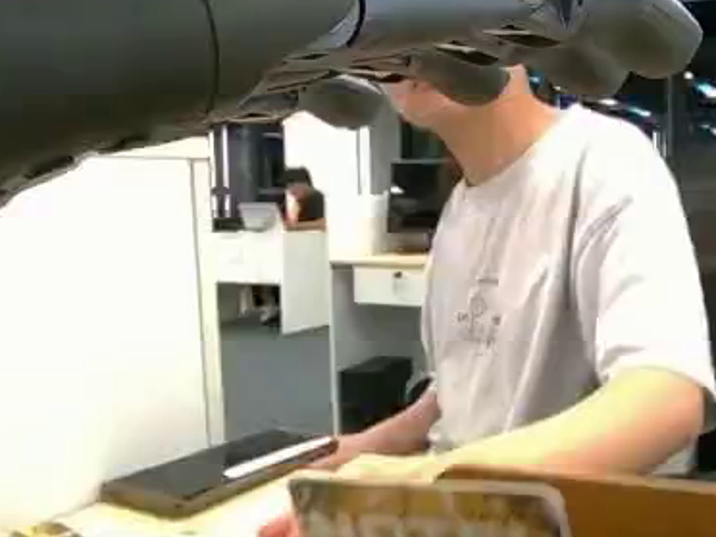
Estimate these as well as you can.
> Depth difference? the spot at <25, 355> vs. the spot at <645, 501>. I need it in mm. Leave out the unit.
374
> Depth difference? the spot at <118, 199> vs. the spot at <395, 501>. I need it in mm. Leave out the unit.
478
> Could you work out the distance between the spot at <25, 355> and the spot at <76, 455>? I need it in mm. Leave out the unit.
76
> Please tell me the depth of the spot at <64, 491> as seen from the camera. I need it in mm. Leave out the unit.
569
